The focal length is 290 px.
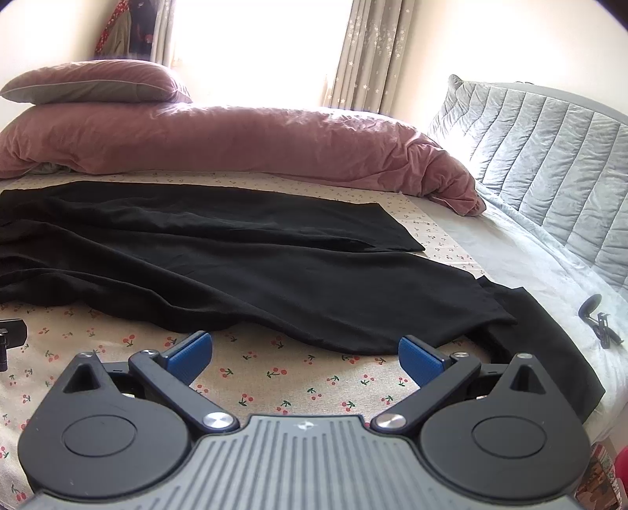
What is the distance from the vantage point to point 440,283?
415 millimetres

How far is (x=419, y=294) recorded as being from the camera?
0.391 m

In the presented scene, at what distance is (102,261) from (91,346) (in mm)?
121

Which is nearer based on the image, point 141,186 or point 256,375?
point 256,375

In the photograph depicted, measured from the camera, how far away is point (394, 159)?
2.651 feet

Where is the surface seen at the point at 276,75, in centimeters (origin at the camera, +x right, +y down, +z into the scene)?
(-24.6, -163.6, 207.9)

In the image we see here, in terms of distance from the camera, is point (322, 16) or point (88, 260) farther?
point (322, 16)

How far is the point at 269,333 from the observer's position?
0.296 m

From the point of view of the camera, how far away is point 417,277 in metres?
0.425

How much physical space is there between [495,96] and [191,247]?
1561 mm

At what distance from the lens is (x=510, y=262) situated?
1.979 feet

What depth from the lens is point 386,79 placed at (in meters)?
2.103

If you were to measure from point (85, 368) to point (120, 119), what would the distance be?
0.736 metres

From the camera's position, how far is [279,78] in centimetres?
209.5

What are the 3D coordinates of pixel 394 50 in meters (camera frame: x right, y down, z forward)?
(0.765, -1.897, 1.941)

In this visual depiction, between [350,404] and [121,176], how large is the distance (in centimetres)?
70.5

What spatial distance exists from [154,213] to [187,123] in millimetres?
312

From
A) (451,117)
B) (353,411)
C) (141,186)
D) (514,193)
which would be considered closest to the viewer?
(353,411)

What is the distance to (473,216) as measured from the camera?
0.840 meters

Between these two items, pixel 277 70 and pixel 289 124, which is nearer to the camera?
pixel 289 124

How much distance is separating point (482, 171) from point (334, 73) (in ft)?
5.068

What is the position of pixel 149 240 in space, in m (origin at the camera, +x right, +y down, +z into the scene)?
(-0.228, -0.044, 0.389)

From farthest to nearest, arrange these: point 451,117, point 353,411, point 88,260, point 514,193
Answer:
1. point 451,117
2. point 514,193
3. point 88,260
4. point 353,411
